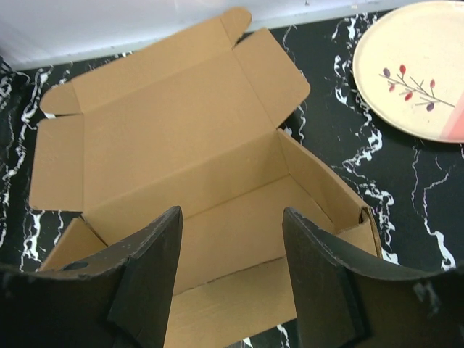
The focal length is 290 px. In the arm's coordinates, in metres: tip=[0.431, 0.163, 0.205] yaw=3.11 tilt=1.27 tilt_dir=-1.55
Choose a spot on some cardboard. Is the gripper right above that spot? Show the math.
Cardboard: at (171, 125)
Where the gripper would land: (267, 257)
Error right in the picture ≈ -0.106 m
Error up in the picture ≈ 0.157 m
Picture right, in the arm's axes = (cos(yaw), sin(yaw)) = (cos(3.11), sin(3.11)) = (-1.000, 0.032)
Picture up, in the arm's axes = (-sin(yaw), cos(yaw)) = (-0.032, -1.000)
Move = error right × picture right + error up × picture up = -0.106 × (-1.000, 0.032) + 0.157 × (-0.032, -1.000) = (0.101, -0.160) m
Goal = tip + move = (0.431, 0.163) + (0.101, -0.160) = (0.532, 0.003) m
Distance to move = √(0.101² + (-0.160)²) = 0.189 m
Lined up (within 0.02 m)? 0.189 ≥ 0.02, so no
